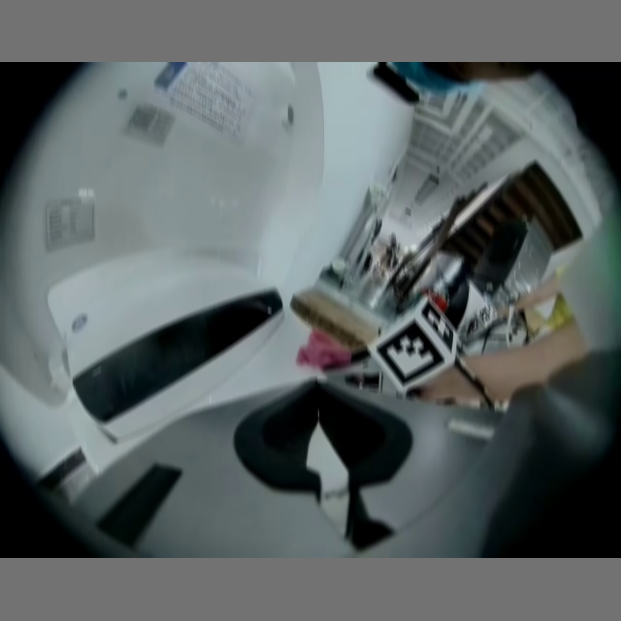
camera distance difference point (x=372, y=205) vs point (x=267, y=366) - 42 in
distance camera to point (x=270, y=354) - 9 in
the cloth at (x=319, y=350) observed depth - 10 in
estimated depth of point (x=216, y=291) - 7 in
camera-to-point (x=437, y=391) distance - 5 in
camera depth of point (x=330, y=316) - 41 in
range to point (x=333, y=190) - 24 in
